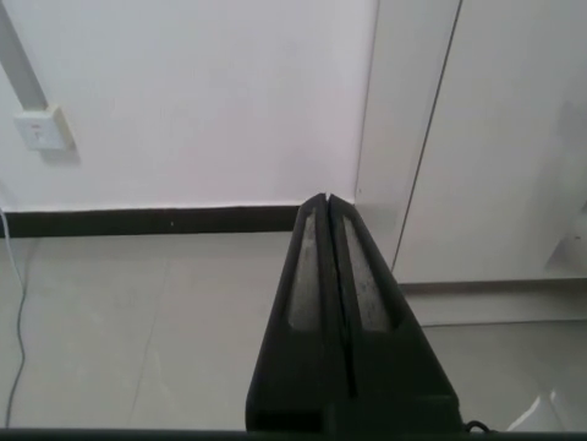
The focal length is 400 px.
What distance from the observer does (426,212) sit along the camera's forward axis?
0.50 metres

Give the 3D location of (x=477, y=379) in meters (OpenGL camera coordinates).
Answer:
(0.298, -0.257, -0.640)

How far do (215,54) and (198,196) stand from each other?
10.59 inches

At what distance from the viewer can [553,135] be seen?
43.9cm

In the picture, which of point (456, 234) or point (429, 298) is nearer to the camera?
point (456, 234)

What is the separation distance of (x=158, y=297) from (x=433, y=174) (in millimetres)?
520

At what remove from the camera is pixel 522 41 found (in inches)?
14.40

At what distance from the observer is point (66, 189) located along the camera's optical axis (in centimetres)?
73.9

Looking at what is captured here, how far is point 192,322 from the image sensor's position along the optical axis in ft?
2.27

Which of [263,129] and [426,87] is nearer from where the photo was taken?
[426,87]

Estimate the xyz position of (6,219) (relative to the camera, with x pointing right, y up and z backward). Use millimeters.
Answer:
(-554, 1, -766)

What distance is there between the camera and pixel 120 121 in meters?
0.66

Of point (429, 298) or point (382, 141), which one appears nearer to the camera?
point (382, 141)

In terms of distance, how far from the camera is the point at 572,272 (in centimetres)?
60.9

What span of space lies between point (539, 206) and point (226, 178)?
0.50 metres

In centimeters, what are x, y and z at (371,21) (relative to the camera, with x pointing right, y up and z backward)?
(11.3, 29.1, -58.5)

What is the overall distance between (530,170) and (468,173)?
7.6cm

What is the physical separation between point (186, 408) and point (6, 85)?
564 millimetres

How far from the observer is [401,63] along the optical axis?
472 mm

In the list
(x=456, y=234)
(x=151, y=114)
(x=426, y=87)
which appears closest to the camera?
(x=426, y=87)

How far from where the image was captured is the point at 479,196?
1.616ft

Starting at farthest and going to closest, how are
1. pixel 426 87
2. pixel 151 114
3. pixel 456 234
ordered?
pixel 151 114, pixel 456 234, pixel 426 87

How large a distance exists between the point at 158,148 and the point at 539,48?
0.57m
